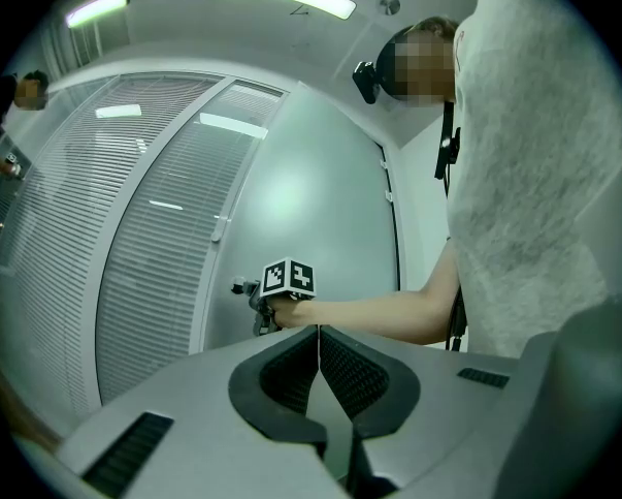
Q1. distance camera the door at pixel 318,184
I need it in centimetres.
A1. Roughly 73.4 cm from the viewpoint.

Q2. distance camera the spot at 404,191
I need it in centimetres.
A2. Roughly 101.7 cm from the viewpoint.

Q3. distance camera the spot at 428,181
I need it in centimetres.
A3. Roughly 93.7 cm from the viewpoint.

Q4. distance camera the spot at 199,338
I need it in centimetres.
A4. Roughly 40.8 cm from the viewpoint.

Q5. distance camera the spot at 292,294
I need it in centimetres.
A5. Roughly 27.4 cm from the viewpoint.

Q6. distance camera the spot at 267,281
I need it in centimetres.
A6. Roughly 28.7 cm from the viewpoint.

